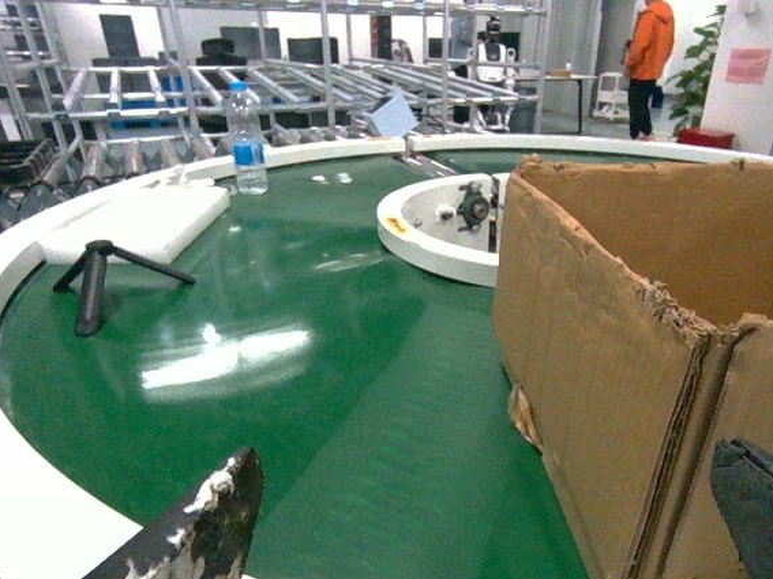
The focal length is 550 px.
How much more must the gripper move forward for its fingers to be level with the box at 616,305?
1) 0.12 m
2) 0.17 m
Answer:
2
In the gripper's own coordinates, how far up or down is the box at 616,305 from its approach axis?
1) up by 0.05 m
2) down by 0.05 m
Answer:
2
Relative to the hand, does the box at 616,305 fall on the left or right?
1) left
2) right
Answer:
2
